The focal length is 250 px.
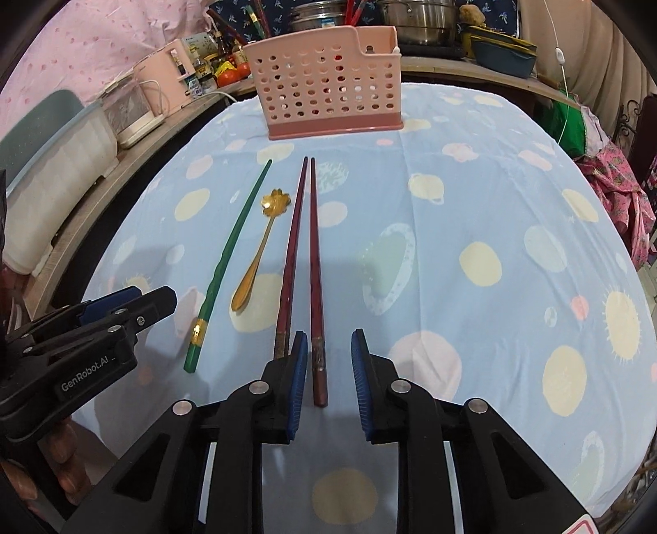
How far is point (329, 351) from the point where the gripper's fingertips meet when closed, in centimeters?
1.6

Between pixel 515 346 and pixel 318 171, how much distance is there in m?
0.23

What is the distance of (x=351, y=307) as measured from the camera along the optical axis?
0.16 meters

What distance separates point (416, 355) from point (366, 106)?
28.5 centimetres

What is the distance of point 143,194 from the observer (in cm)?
32.1

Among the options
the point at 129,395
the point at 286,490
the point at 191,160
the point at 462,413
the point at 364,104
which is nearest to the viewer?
the point at 462,413

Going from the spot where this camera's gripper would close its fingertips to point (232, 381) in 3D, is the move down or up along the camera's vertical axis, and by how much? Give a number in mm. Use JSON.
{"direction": "down", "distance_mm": 30}

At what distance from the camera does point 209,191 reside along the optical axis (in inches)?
10.43

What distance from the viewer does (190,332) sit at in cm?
16.6

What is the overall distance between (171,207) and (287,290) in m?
0.22

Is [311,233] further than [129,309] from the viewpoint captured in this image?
Yes

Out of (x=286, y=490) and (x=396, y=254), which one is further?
(x=396, y=254)

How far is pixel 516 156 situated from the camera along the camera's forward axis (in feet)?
0.71

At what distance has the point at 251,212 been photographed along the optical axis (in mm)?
226

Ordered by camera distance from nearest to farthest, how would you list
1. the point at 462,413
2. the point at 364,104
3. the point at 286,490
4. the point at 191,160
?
the point at 462,413 < the point at 286,490 < the point at 364,104 < the point at 191,160

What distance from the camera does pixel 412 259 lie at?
167 millimetres

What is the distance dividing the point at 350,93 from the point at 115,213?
1.418 feet

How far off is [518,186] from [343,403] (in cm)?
24.6

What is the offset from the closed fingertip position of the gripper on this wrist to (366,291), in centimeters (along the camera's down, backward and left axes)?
(-2.7, -3.2, -2.2)

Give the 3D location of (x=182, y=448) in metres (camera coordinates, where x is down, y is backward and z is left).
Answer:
(0.046, -0.047, 0.039)

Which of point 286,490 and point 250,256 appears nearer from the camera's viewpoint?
point 286,490

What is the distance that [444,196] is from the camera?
0.19m

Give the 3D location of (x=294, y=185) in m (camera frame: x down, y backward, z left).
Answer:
(-0.089, -0.237, 0.035)

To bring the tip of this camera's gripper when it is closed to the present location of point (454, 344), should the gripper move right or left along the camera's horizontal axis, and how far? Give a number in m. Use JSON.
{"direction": "right", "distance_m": 0.071}

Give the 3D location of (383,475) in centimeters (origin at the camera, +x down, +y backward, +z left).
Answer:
(10.2, -9.8, -2.7)

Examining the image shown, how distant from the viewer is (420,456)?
4.8 cm

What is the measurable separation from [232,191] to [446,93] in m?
0.43
